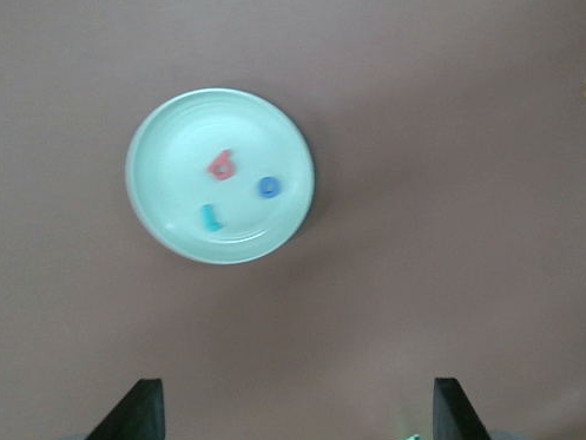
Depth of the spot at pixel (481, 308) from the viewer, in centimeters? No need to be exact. 60
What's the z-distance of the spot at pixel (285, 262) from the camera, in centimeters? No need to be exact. 57
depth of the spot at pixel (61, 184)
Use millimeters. 530
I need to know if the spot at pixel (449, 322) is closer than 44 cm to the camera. No
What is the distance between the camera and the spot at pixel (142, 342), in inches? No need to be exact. 24
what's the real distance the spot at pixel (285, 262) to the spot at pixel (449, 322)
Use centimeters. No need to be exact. 24
